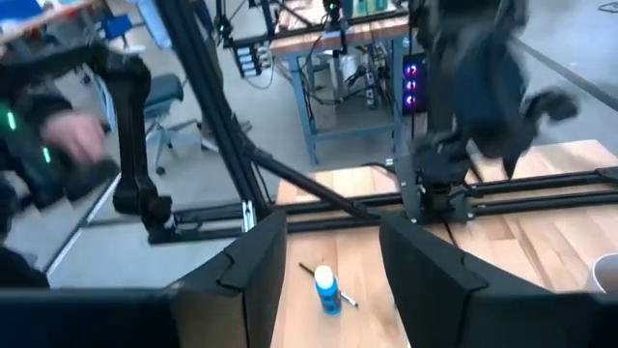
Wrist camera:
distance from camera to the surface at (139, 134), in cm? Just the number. 58.9
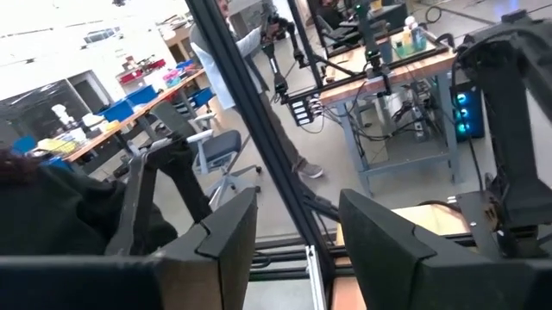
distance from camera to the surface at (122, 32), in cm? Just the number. 487.9
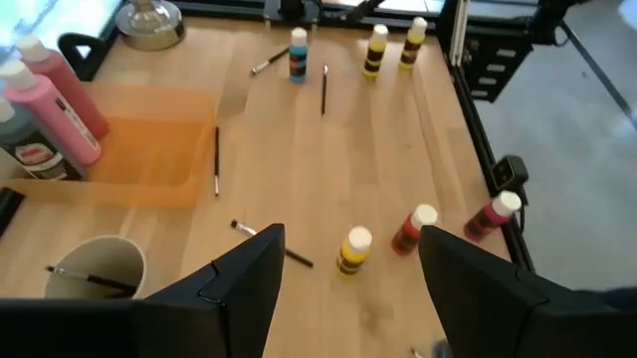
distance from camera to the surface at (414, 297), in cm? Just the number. 43.1
